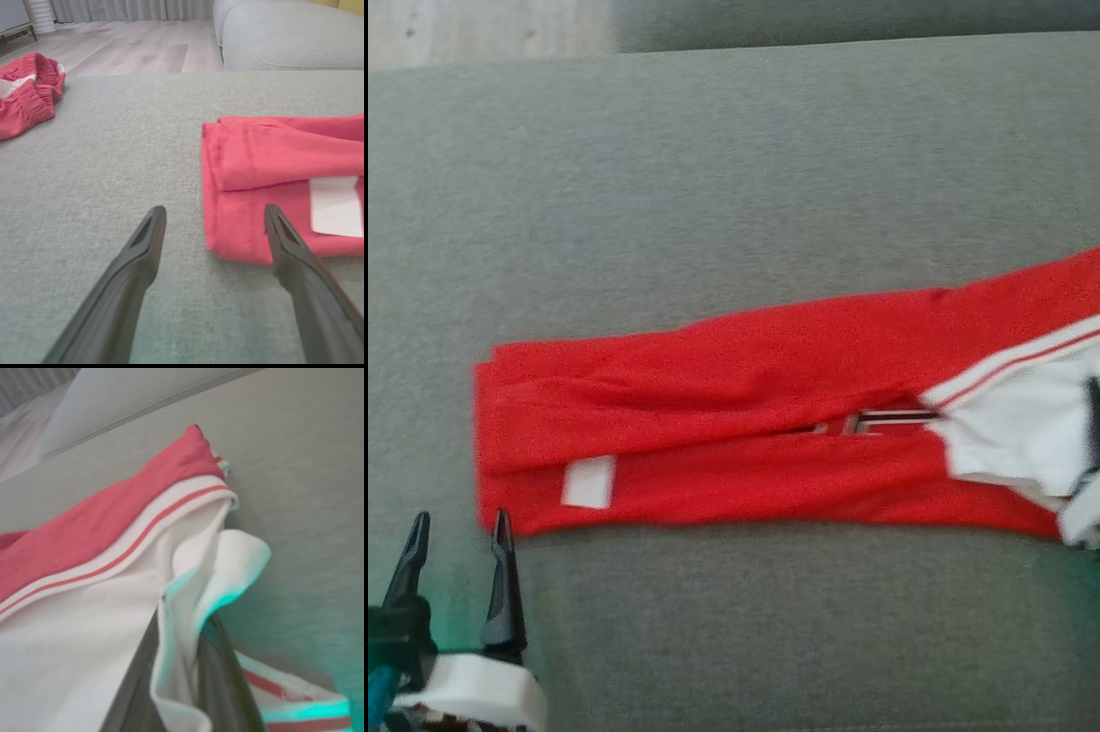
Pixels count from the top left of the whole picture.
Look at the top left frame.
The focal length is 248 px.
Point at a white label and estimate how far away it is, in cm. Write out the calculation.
Pixel: (334, 205)
Edge pixels: (310, 208), (361, 206)
Span in the image = √((361 - 310)² + (208 - 206)²) = 51 px
True span ≈ 3.1 cm
Depth = focal length · true span / span in the image = 248 · 3.1 / 51 = 15.1 cm
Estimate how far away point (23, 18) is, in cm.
206.7
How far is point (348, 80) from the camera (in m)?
0.302
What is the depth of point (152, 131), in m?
0.213
